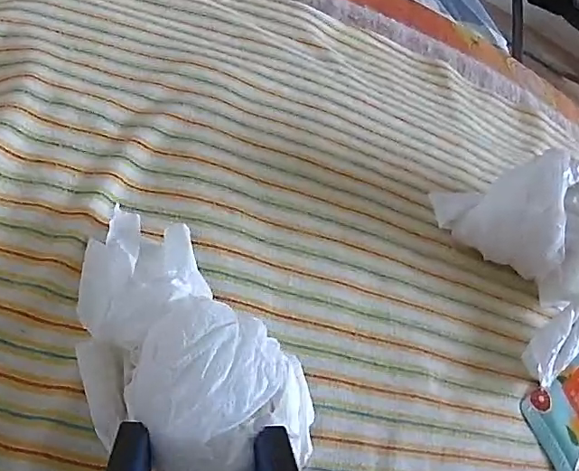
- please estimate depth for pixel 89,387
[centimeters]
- 12.6 centimeters, roughly.
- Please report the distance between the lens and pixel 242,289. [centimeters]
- 16.9 centimeters from the camera.
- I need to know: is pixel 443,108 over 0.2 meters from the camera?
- Yes.
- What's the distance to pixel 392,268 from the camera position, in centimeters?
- Somewhere near 20.5 centimeters.
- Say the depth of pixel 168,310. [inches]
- Roughly 5.0 inches from the viewpoint.
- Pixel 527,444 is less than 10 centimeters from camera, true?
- No.
